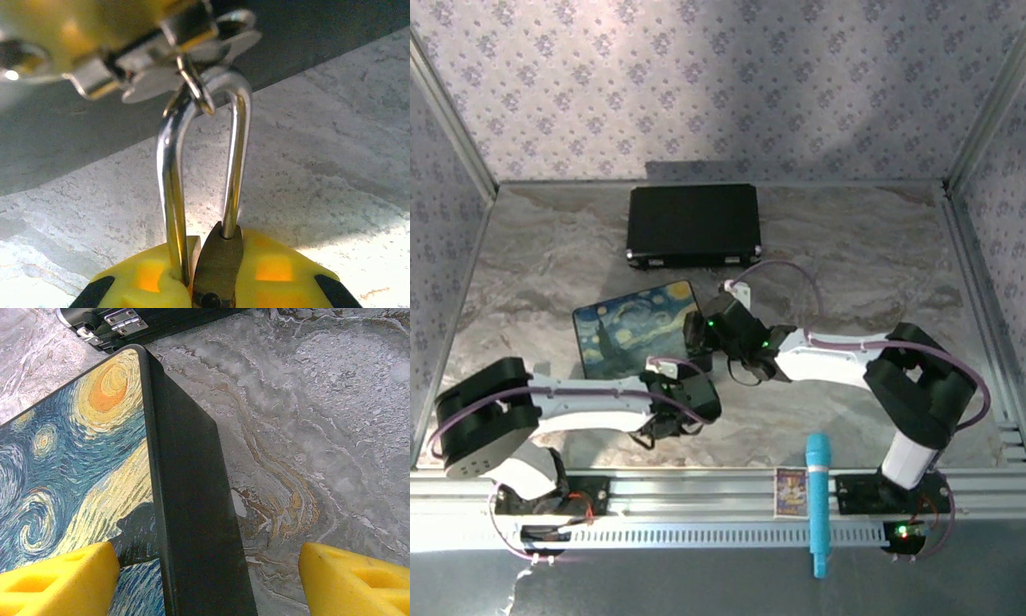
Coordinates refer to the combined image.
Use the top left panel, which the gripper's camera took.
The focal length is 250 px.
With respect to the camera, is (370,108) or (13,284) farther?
(13,284)

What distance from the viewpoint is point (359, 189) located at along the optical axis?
3.29 inches

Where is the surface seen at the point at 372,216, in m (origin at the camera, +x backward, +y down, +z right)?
(-0.083, 0.021, 0.055)

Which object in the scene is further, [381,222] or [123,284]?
[381,222]

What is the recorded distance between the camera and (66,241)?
119 millimetres

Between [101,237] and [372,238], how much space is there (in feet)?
0.354

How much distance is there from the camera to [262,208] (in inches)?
3.65

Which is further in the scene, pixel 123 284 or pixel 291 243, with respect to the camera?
pixel 291 243

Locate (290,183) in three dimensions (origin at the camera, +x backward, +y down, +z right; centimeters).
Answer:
(-8.9, 1.0, 2.9)

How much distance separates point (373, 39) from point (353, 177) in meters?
0.044

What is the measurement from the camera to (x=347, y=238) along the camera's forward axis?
8.6 cm

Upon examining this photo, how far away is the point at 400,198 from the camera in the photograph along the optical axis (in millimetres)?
80

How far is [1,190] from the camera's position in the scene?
4.64 inches

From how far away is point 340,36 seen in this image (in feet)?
0.248

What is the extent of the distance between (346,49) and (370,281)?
7.8 cm

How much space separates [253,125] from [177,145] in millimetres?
48

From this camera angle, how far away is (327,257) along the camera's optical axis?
8.8 cm
